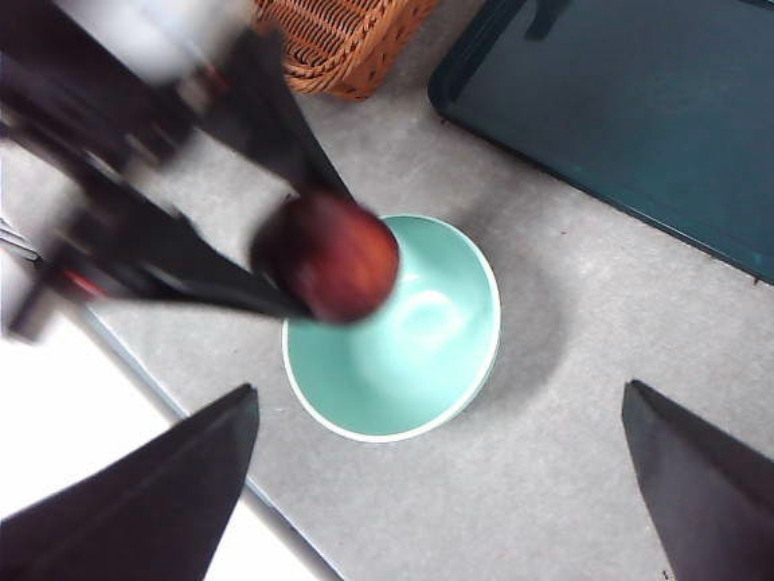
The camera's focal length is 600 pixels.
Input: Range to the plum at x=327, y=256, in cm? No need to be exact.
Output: 22 cm
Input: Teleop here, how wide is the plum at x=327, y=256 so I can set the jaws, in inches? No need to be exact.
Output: 2 in
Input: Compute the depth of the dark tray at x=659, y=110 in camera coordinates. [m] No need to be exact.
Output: 0.36 m
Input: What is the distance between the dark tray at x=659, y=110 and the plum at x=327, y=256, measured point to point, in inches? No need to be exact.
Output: 9 in
